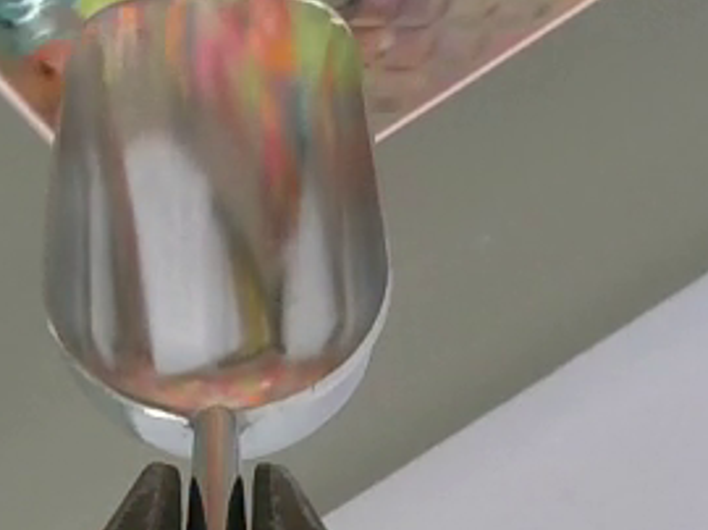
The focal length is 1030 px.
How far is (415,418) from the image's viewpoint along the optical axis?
0.482 m

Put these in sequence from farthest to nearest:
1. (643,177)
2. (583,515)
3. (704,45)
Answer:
(583,515), (643,177), (704,45)

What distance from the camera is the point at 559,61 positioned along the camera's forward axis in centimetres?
34.3

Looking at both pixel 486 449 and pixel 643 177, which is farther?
pixel 486 449

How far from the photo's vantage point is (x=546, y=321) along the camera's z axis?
0.469m

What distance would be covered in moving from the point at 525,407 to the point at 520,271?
0.397 ft

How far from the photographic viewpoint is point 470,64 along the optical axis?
0.844 feet

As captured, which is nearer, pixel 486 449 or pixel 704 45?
pixel 704 45

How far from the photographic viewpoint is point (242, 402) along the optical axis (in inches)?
5.40

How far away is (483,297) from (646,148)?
8.5cm

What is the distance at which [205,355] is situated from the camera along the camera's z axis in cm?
13.6

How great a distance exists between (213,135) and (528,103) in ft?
0.752

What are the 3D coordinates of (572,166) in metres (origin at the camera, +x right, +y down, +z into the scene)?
(0.079, -0.035, 0.389)

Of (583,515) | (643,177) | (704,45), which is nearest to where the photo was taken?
(704,45)

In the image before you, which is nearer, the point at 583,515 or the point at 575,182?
the point at 575,182

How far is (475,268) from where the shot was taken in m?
0.409

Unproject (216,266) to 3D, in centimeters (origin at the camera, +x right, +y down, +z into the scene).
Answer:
(-1.8, 0.0, 13.6)

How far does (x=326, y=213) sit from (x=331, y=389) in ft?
0.080

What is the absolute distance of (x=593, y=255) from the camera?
445 mm

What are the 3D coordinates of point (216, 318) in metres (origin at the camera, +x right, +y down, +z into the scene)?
(-0.018, 0.007, 0.136)

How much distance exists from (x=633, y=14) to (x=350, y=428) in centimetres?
21.3

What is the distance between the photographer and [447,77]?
0.259 m

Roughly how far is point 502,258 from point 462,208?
1.79 inches
